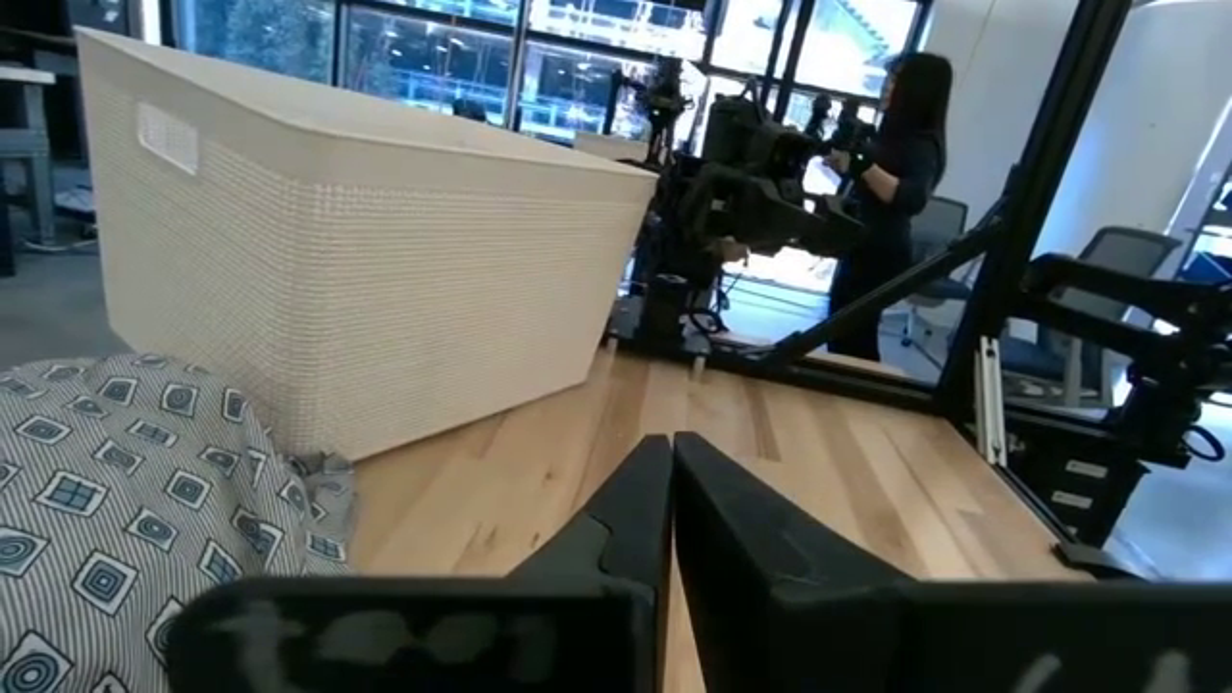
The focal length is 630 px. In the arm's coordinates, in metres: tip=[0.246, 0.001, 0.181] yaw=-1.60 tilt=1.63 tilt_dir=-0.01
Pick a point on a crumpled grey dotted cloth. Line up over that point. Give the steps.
Crumpled grey dotted cloth: at (118, 501)
Spot straight below the gripper: below the picture
Error right in the picture ≈ -0.181 m
Error up in the picture ≈ 0.104 m
Picture right, in the arm's axes = (cos(yaw), sin(yaw)) = (cos(-1.60), sin(-1.60)) = (-0.029, -1.000)
Picture up, in the arm's axes = (-sin(yaw), cos(yaw)) = (1.000, -0.029)
Move = error right × picture right + error up × picture up = -0.181 × (-0.029, -1.000) + 0.104 × (1.000, -0.029) = (0.109, 0.178) m
Target = tip + move = (0.246, 0.001) + (0.109, 0.178) = (0.355, 0.179) m
Distance to move = √(0.109² + 0.178²) = 0.209 m
Lined up before the move (within 0.02 m)? 0.209 ≥ 0.02, so no
